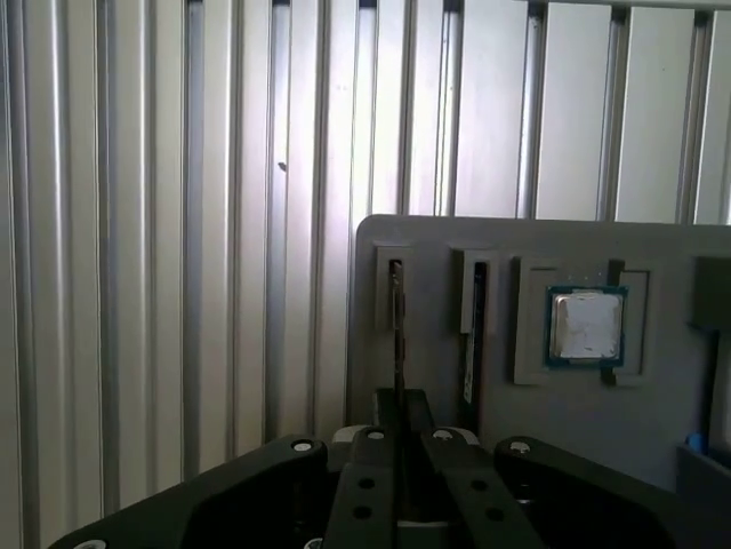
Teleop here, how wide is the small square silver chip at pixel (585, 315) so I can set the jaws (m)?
0.032 m
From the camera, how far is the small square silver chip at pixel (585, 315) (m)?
0.199 m
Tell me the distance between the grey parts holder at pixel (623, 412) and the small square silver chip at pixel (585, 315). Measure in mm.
58 mm
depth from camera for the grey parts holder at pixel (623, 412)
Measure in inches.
8.5 in
